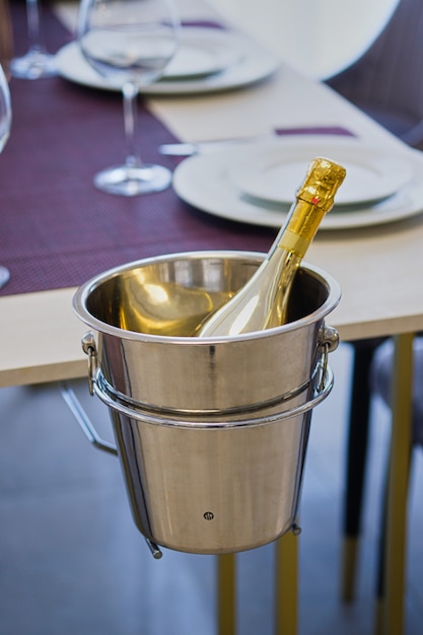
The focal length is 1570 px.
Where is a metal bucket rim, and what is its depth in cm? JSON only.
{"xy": [198, 341], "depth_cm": 115.6}
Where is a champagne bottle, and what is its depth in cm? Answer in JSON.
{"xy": [279, 259], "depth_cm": 127.6}
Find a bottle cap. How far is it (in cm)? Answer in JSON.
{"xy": [322, 183], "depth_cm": 122.6}
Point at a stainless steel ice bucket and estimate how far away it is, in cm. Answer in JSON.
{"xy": [206, 396], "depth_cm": 118.2}
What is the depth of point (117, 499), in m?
2.81
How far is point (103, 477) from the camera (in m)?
2.90
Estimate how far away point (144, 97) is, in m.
2.29
